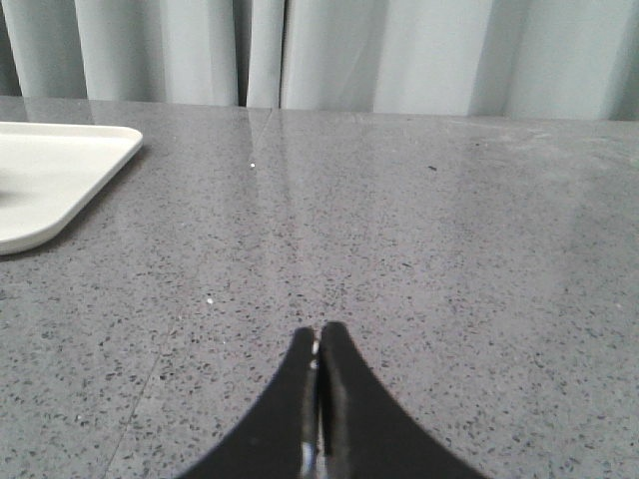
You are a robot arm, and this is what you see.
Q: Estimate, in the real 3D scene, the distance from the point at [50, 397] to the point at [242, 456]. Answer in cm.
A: about 16.6 centimeters
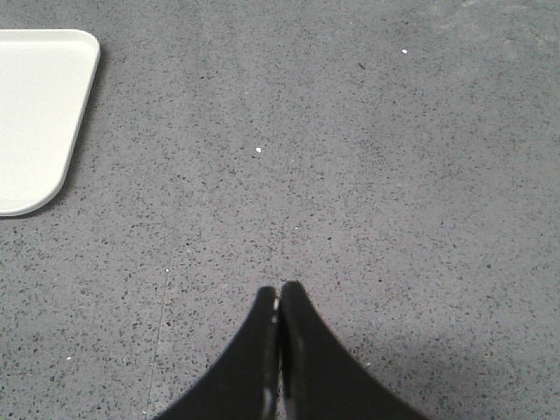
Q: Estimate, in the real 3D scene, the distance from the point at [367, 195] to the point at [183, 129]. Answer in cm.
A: about 17.4 centimeters
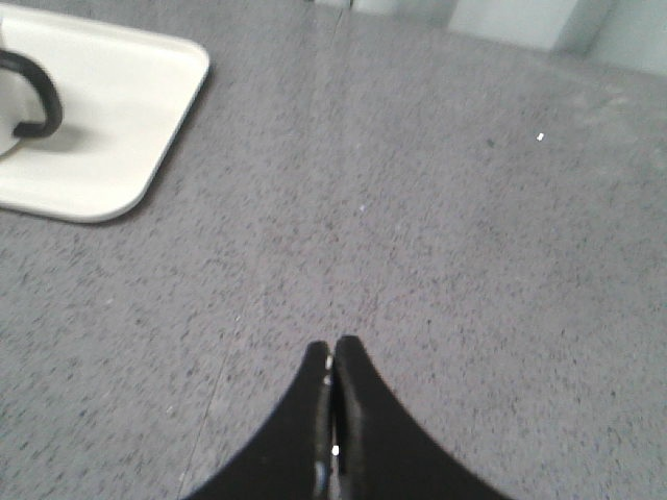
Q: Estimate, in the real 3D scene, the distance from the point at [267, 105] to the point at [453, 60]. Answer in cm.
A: about 22.3 centimeters
